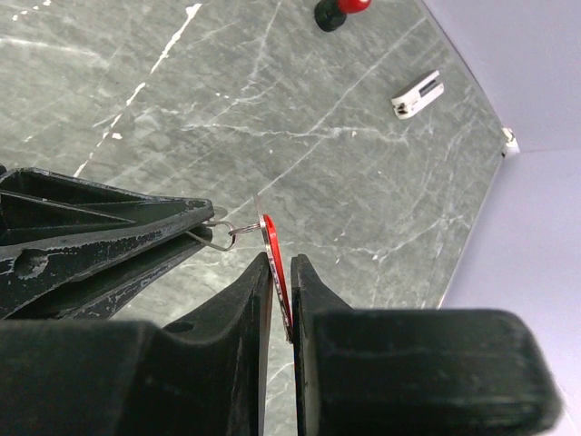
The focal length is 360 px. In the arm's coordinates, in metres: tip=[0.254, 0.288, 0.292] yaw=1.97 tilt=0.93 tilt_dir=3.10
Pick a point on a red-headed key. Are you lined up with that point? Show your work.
Red-headed key: pixel (274, 251)
Spot straight below the gripper: (166, 215)
Offset right in the image ≈ -0.016 m (measured in the arm's xy plane; from this camera angle, the point appears right of the landing spot)
Offset up in the image ≈ 0.006 m (measured in the arm's xy plane; from this camera angle, the point appears below the landing spot)
Image right, in the arm's axes = (cos(yaw), sin(yaw)) = (cos(1.97), sin(1.97)) = (-0.389, 0.921)
Image up, in the arm's axes = (-sin(yaw), cos(yaw)) = (-0.921, -0.389)
Move = offset right · image right + offset up · image up = -0.016 · (-0.389, 0.921) + 0.006 · (-0.921, -0.389) = (0.001, -0.017) m
Goal = tip + move = (0.254, 0.288) + (0.001, -0.017) = (0.255, 0.271) m
Distance to move = √(0.001² + (-0.017)²) = 0.017 m
Lined up (within 0.02 m)? 0.017 < 0.02, so yes
